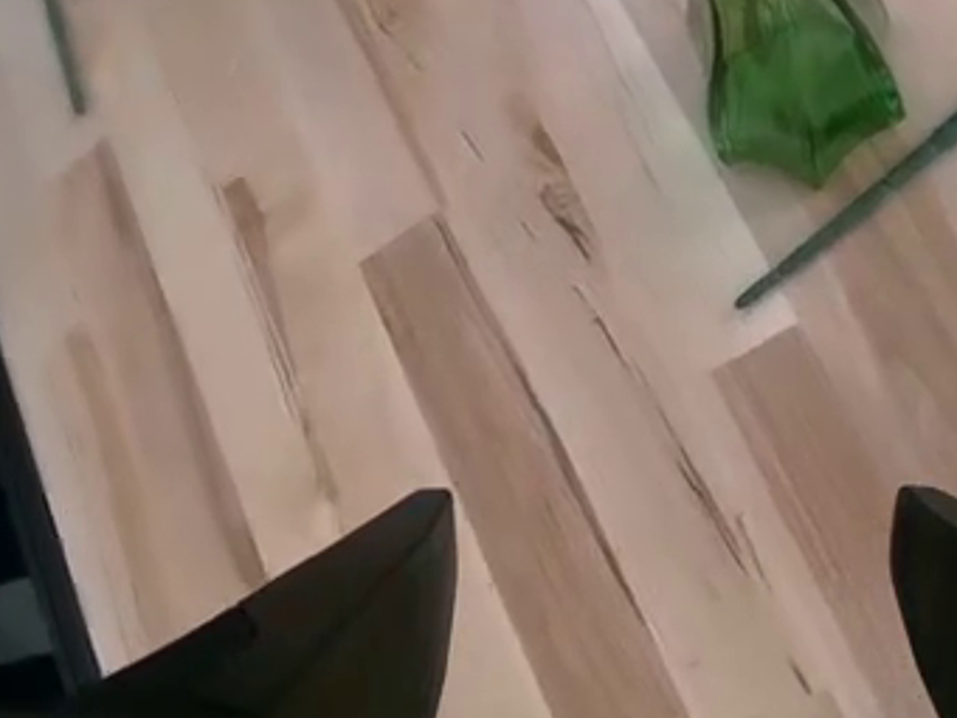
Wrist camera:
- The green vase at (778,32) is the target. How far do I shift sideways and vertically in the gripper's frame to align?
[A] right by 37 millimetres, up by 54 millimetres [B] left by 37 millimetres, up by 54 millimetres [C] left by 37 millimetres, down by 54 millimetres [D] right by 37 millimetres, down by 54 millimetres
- A
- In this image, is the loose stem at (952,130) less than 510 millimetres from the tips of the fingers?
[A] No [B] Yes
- B
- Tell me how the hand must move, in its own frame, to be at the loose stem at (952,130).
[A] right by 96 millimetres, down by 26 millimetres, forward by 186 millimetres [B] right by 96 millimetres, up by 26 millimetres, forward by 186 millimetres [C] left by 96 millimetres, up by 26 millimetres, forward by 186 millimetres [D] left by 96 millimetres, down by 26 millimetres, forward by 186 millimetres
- B
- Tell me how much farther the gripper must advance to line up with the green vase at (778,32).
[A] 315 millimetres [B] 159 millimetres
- B
